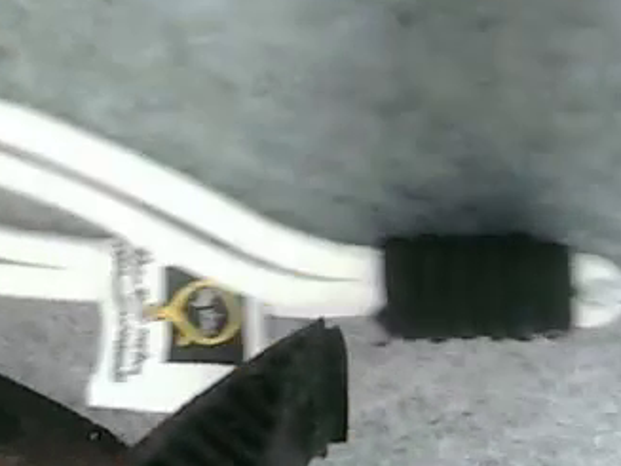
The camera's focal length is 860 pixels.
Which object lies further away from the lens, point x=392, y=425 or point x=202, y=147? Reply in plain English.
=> Comparing how far point x=392, y=425 and point x=202, y=147 are from the camera, the farther is point x=392, y=425.
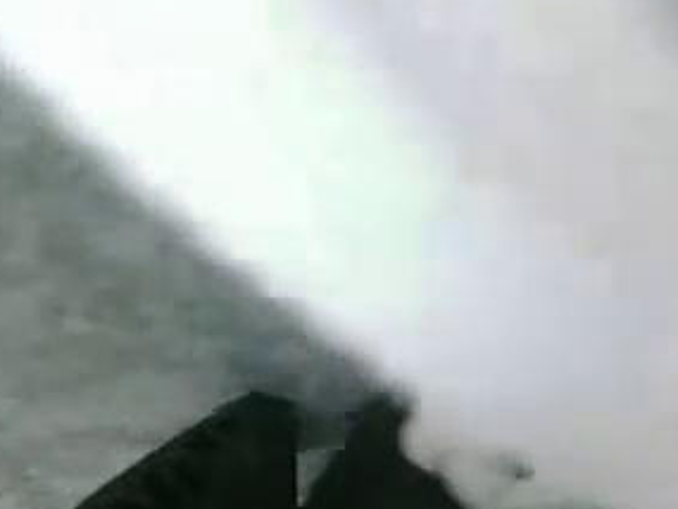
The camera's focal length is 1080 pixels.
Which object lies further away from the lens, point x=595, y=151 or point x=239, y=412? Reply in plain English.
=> Comparing how far point x=595, y=151 and point x=239, y=412 are from the camera, the farther is point x=239, y=412.
